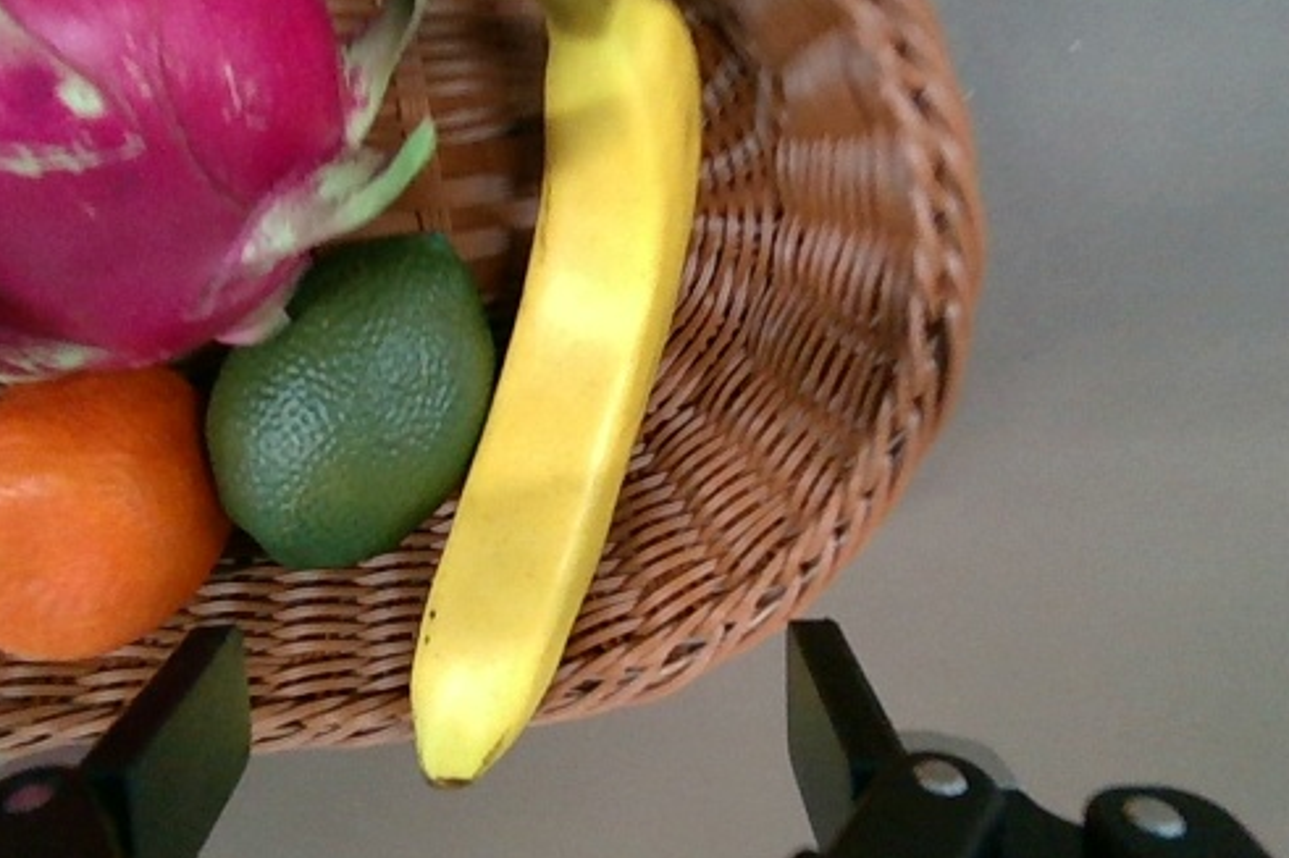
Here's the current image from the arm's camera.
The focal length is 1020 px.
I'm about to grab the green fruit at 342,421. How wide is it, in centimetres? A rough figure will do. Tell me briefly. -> Roughly 6 cm.
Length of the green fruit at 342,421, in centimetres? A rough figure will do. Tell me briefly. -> 8 cm.
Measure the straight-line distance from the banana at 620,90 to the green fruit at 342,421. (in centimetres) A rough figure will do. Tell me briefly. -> Roughly 10 cm.
